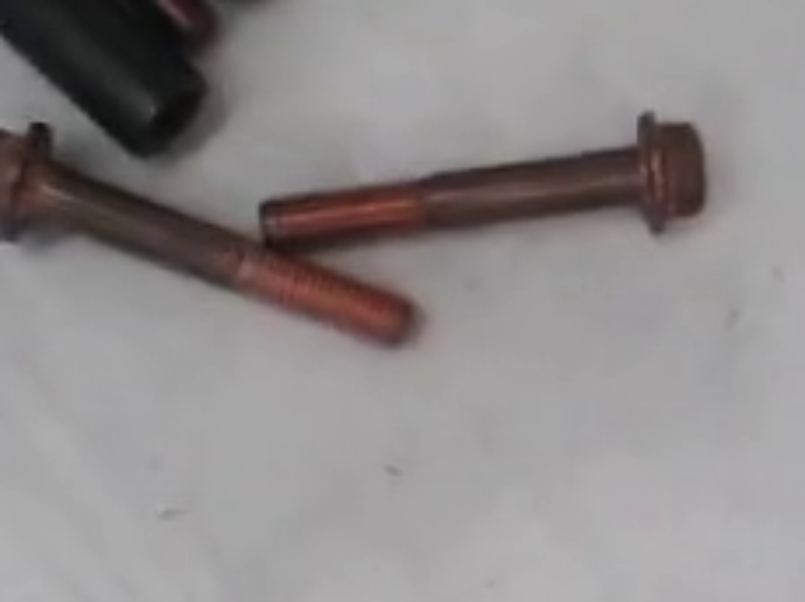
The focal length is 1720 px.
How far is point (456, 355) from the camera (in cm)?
29.2
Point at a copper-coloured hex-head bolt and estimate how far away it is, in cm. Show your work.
Position in the image: (659, 176)
Edges: (304, 193), (706, 170)
Span in the image = sqrt((706 - 304)^2 + (193 - 170)^2) = 403 px
True span ≈ 6.6 cm
Distance = focal length * true span / span in the image = 1720 * 6.6 / 403 = 28.2 cm
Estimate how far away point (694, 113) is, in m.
0.297
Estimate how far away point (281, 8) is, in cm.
29.5
